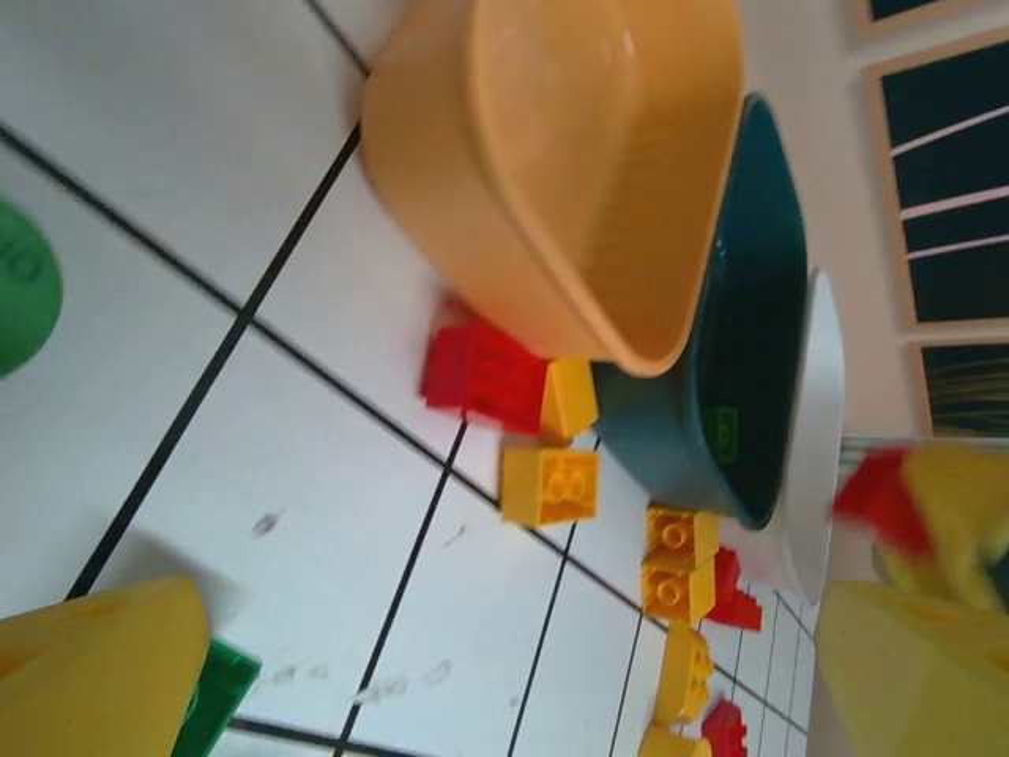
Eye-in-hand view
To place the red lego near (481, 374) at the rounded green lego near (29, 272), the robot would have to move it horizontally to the left in the image.
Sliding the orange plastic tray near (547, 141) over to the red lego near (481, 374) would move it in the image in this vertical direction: down.
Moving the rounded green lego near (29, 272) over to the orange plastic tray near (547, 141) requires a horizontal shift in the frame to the right.
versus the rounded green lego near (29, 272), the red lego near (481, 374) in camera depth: farther
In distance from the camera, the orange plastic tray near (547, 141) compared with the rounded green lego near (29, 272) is farther.
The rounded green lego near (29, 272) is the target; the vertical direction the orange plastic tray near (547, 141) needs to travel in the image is down.
